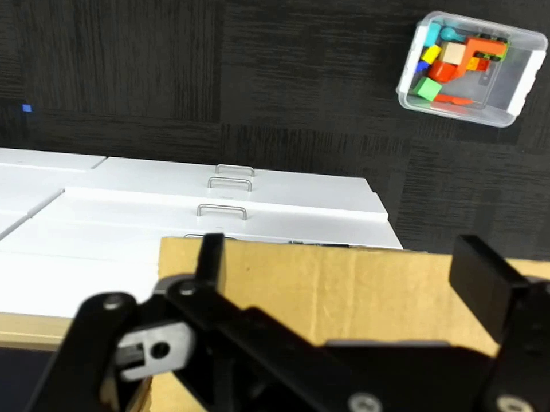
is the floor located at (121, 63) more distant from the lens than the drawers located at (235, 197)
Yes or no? yes
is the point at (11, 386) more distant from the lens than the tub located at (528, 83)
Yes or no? no
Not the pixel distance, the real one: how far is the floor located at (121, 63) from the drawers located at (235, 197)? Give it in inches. Looks like 23.7 inches.
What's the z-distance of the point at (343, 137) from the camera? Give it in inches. 53.1 inches from the camera.
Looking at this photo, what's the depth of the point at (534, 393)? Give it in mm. 73 millimetres, roughly.
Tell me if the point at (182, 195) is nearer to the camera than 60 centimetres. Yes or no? no
